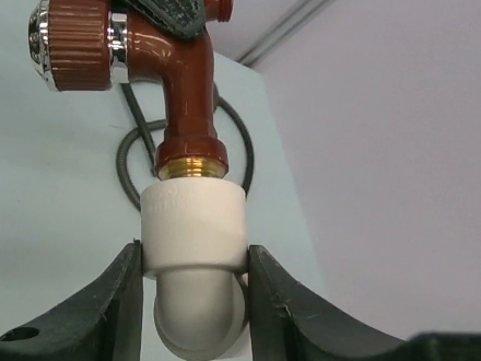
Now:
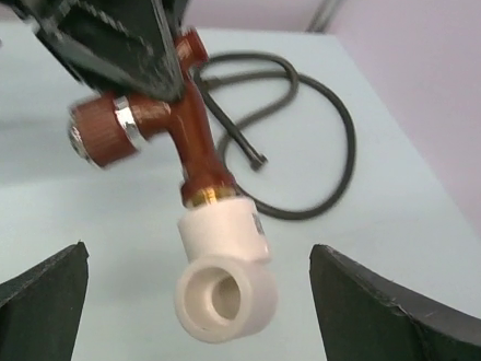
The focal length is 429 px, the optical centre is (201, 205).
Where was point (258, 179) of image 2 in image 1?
[154, 185]
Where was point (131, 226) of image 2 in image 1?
[6, 195]
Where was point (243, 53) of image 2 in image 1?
hidden
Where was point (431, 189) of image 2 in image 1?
[302, 241]
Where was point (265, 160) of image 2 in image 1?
hidden
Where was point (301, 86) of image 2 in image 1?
[218, 110]
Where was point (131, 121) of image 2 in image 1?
moved
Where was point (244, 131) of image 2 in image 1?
[153, 133]
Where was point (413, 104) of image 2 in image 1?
[309, 160]
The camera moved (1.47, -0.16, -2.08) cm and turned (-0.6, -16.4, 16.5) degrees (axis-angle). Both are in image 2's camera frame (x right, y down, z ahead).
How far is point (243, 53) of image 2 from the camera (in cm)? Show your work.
In image 1: hidden, so can't triangulate
Estimated depth: about 71.9 cm
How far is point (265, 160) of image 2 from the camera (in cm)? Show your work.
In image 1: hidden, so can't triangulate
Estimated depth: about 58.8 cm
